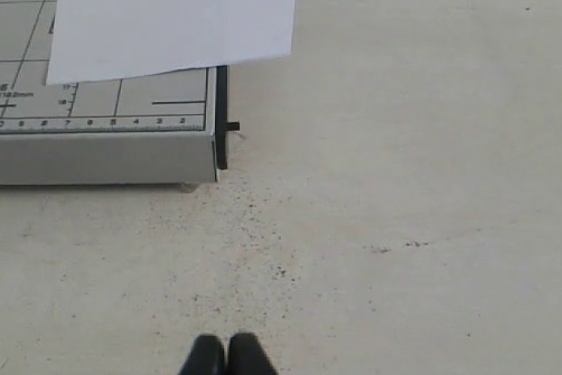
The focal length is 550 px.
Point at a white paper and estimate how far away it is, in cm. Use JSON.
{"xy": [116, 28], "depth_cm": 27.8}
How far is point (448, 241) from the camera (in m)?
0.238
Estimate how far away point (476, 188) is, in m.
0.254
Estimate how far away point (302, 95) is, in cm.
29.8
